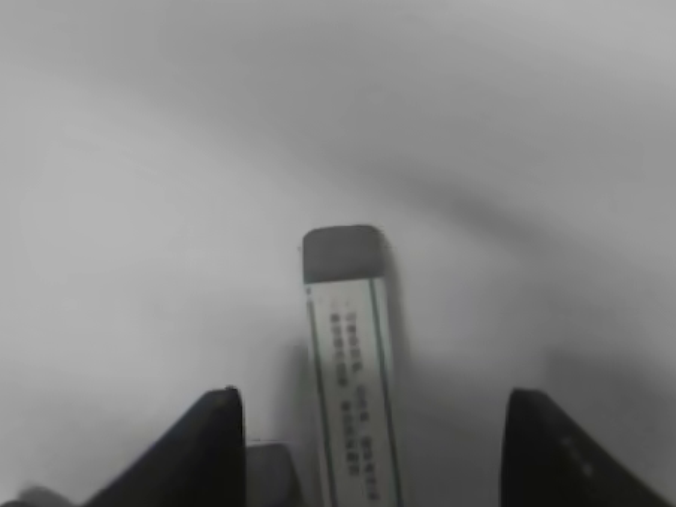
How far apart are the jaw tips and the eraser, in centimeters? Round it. around 2 centimetres
